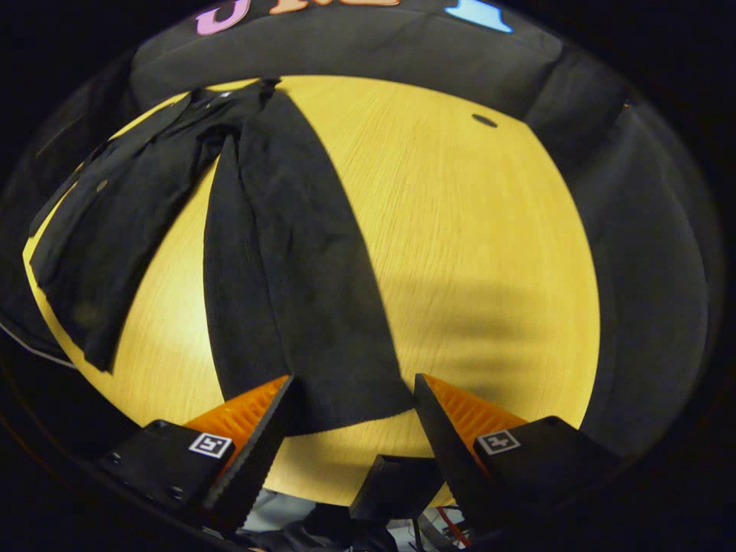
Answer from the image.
Looking through the camera, pixel (202, 184) is about 226 mm away.
From the camera's viewpoint, the closer of pixel (526, 314) and pixel (237, 166) is pixel (526, 314).
Looking through the camera, pixel (166, 233) is about 198 mm away.
